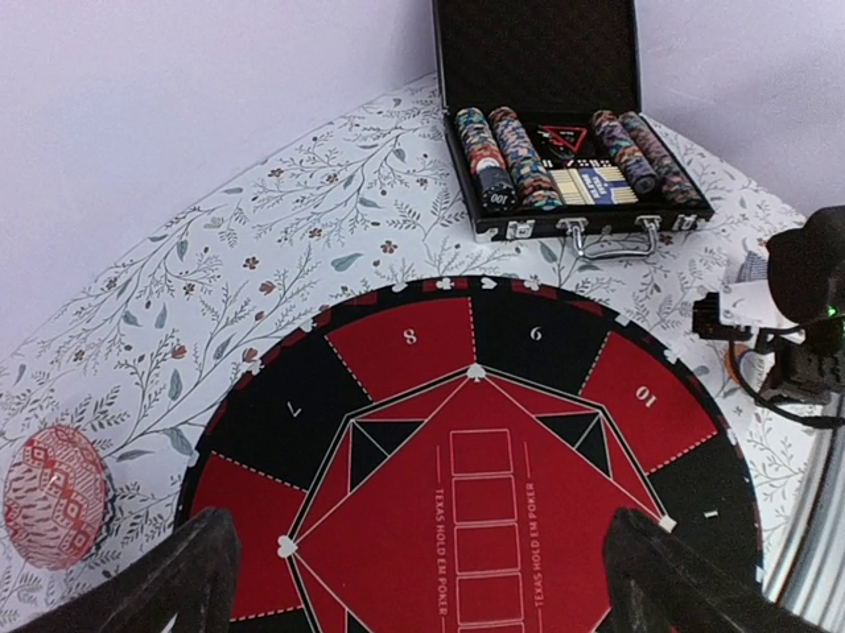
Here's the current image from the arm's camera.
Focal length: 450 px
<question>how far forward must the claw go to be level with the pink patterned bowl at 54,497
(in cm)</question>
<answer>11.6 centimeters in the pointing direction.</answer>
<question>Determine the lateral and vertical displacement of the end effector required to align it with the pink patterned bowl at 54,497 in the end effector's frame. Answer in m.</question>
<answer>To center the pink patterned bowl at 54,497 on the tool axis, the gripper moves 0.313 meters to the left and 0.176 meters down.</answer>
